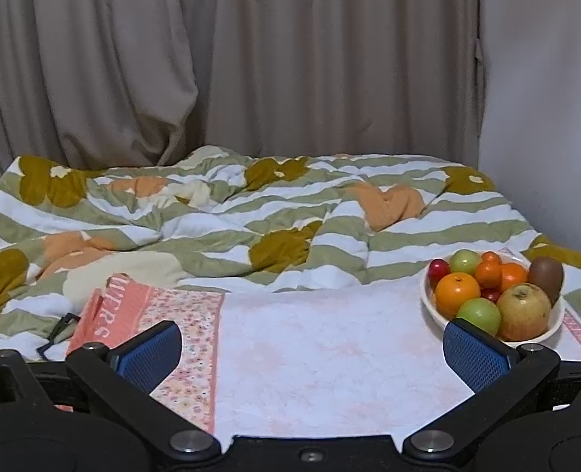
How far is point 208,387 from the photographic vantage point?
423mm

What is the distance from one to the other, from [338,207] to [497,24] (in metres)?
0.940

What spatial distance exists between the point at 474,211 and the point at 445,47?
30.35 inches

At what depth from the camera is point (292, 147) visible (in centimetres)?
163.8

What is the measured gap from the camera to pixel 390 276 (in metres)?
0.891

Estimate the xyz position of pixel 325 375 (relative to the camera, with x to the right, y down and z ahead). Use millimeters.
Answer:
(38, 154, 432)

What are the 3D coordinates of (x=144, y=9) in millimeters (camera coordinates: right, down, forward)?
(-510, -773, 1181)

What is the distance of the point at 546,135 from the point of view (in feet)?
3.518

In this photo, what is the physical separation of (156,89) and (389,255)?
0.973 meters

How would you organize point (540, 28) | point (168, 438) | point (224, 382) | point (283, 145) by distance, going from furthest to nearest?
point (283, 145) → point (540, 28) → point (224, 382) → point (168, 438)

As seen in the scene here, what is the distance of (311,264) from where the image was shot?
33.88 inches

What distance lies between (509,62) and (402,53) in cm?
43.3

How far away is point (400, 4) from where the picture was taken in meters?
1.343

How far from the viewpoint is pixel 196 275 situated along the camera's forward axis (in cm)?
90.6

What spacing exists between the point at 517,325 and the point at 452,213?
0.717 m

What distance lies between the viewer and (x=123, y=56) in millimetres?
1248

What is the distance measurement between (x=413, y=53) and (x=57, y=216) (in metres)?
1.402

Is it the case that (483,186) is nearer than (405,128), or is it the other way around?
(483,186)

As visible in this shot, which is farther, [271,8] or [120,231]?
[271,8]

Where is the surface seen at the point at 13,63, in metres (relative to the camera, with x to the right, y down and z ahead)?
(-1.094, -0.665, 1.218)

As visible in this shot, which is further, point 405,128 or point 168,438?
point 405,128

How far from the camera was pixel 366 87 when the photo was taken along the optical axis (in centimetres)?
151.2

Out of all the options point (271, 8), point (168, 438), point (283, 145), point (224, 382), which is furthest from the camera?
point (283, 145)
